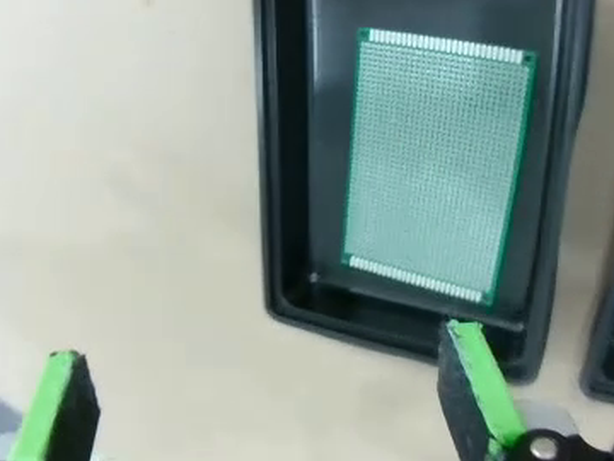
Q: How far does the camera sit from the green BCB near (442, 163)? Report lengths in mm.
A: about 272 mm
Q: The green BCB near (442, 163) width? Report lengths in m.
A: about 0.079 m
